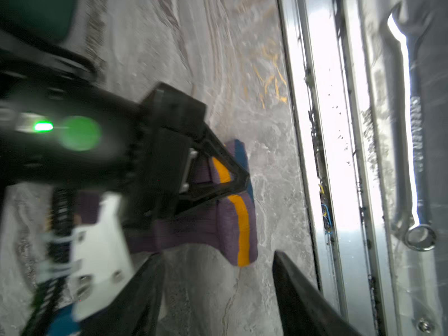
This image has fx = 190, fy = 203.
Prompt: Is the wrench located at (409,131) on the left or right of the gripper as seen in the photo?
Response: right

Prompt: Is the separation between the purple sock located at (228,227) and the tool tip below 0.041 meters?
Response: no

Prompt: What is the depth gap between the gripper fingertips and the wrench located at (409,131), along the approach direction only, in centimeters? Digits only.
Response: 7.5

